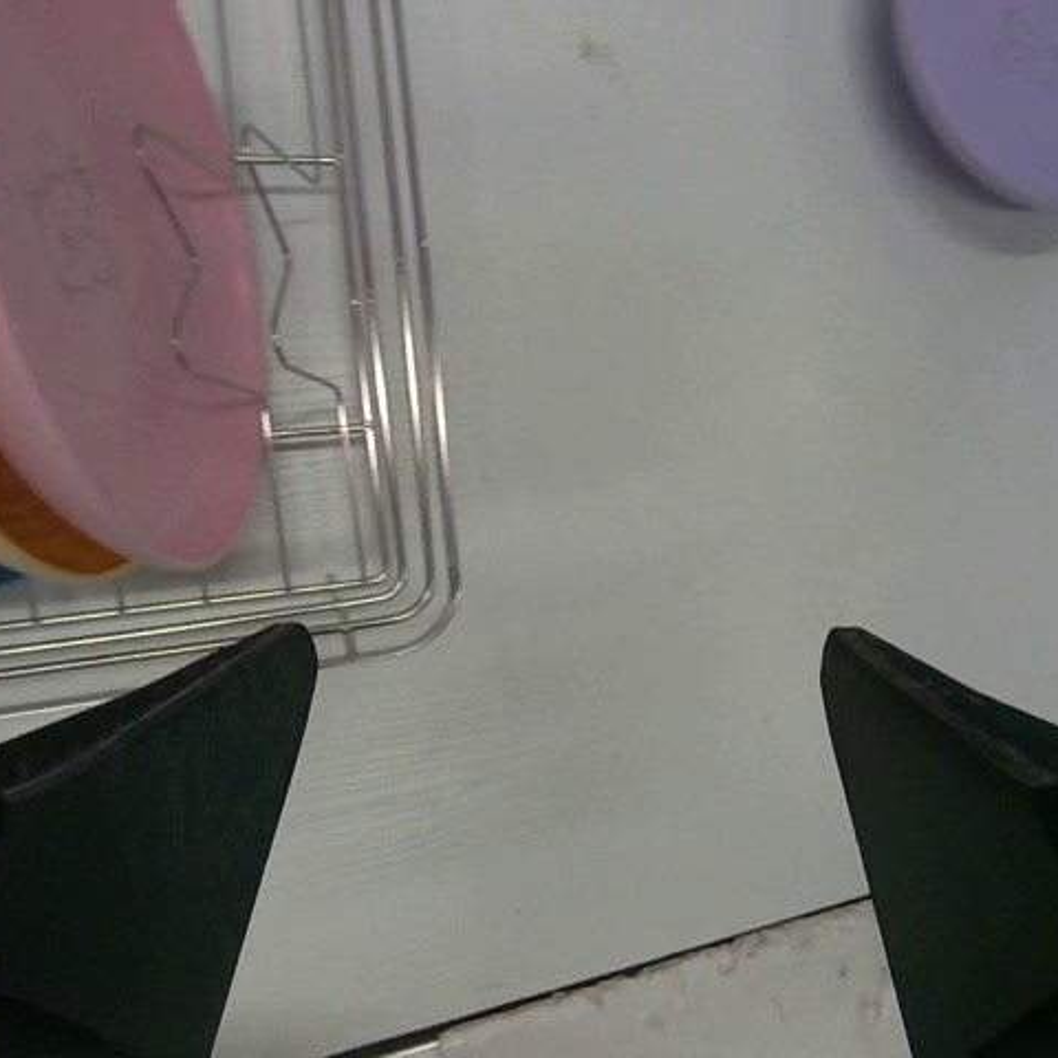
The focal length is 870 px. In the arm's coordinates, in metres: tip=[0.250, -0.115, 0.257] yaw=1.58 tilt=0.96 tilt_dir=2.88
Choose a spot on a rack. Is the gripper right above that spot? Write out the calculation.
Rack: pixel (347, 552)
Where the gripper would land: (395, 593)
Offset right in the picture ≈ -0.021 m
Offset up in the picture ≈ 0.018 m
Picture right, in the arm's axes = (cos(yaw), sin(yaw)) = (cos(1.58), sin(1.58)) = (-0.009, 1.000)
Picture up, in the arm's axes = (-sin(yaw), cos(yaw)) = (-1.000, -0.009)
Move = offset right × picture right + offset up × picture up = -0.021 × (-0.009, 1.000) + 0.018 × (-1.000, -0.009) = (-0.018, -0.021) m
Target = tip + move = (0.250, -0.115) + (-0.018, -0.021) = (0.232, -0.136) m
Distance to move = √((-0.018)² + (-0.021)²) = 0.028 m
Lined up (within 0.02 m)? 0.028 ≥ 0.02, so no
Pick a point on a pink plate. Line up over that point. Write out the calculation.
Pink plate: pixel (76, 353)
Where the gripper would land: (395, 593)
Offset right in the picture ≈ -0.093 m
Offset up in the picture ≈ 0.062 m
Picture right, in the arm's axes = (cos(yaw), sin(yaw)) = (cos(1.58), sin(1.58)) = (-0.009, 1.000)
Picture up, in the arm's axes = (-sin(yaw), cos(yaw)) = (-1.000, -0.009)
Move = offset right × picture right + offset up × picture up = -0.093 × (-0.009, 1.000) + 0.062 × (-1.000, -0.009) = (-0.061, -0.094) m
Target = tip + move = (0.250, -0.115) + (-0.061, -0.094) = (0.189, -0.209) m
Distance to move = √((-0.061)² + (-0.094)²) = 0.112 m
Already lined up (within 0.02 m)? 0.112 ≥ 0.02, so no
